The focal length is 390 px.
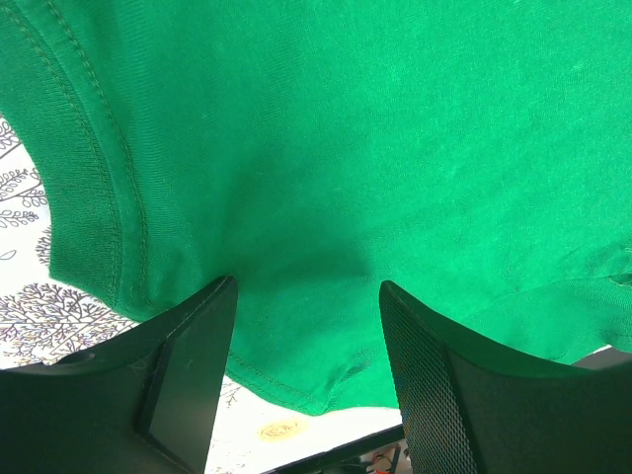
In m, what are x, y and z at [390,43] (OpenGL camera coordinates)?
(0.023, 0.055, -0.108)

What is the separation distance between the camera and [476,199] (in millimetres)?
155

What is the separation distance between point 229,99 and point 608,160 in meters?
0.149

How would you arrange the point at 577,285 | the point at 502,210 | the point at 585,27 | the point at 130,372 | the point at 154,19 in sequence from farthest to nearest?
the point at 577,285
the point at 502,210
the point at 585,27
the point at 154,19
the point at 130,372

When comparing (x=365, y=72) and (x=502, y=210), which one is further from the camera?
(x=502, y=210)

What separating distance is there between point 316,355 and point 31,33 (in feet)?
0.520

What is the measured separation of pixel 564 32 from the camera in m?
0.114

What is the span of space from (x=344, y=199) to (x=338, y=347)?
0.277ft

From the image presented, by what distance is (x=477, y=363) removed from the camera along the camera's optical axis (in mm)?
69

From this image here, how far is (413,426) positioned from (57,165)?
120 millimetres

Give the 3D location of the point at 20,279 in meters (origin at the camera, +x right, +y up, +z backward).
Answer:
(-0.101, -0.014, -0.134)

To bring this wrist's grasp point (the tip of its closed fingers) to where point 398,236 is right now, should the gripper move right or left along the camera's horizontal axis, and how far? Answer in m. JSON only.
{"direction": "right", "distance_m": 0.038}

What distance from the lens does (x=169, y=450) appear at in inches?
3.26

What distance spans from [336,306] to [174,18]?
0.123 meters

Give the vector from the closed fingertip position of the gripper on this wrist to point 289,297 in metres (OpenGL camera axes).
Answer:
(-0.006, -0.006, -0.011)

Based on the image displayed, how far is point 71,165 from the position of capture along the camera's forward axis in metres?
0.108

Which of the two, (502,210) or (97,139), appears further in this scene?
(502,210)

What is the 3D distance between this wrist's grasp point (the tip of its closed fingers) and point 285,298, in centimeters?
1.5

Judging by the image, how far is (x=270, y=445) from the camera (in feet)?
0.851

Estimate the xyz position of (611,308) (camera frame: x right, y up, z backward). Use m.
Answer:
(0.179, -0.040, -0.226)

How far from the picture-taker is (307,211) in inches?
5.38

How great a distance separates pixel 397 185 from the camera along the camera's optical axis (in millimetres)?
140

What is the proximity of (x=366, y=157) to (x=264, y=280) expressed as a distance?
0.062m

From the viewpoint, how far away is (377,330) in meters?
0.193

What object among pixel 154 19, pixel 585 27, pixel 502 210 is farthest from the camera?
pixel 502 210

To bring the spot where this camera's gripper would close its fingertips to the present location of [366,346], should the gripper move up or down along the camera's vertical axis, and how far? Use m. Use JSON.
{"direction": "down", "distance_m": 0.036}
